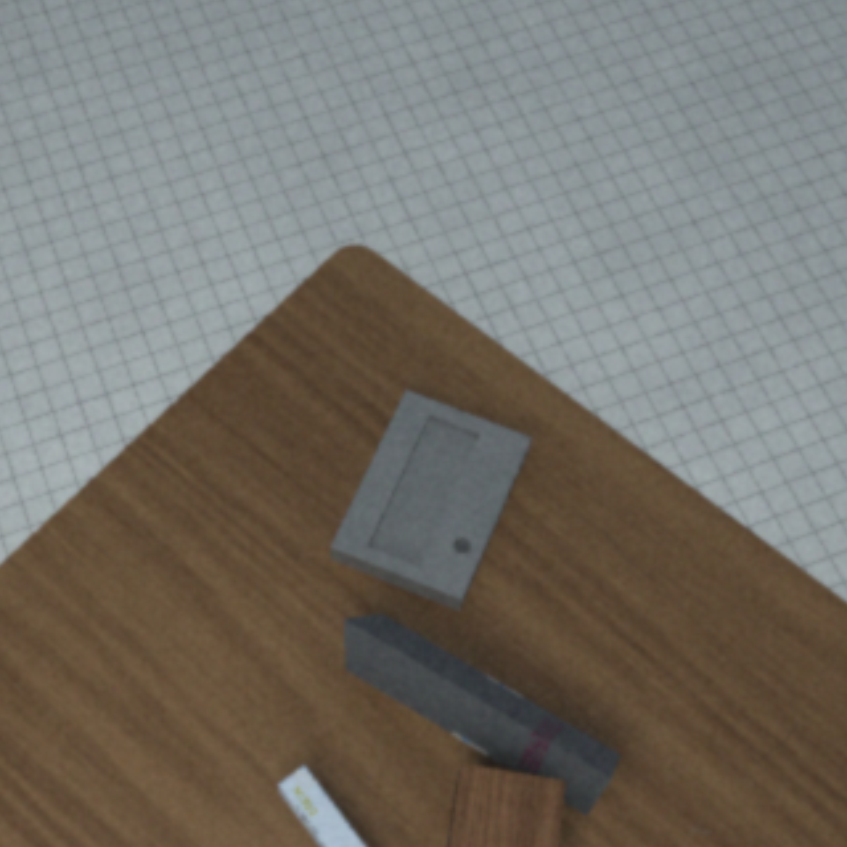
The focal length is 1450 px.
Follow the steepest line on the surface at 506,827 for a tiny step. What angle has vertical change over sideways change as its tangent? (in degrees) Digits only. 0
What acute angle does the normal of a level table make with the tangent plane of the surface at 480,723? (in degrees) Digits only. 0
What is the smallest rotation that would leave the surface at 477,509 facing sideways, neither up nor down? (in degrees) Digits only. 90
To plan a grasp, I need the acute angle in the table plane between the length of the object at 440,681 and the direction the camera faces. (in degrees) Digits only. 64
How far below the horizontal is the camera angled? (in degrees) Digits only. 62
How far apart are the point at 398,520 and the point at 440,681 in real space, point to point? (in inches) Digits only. 4
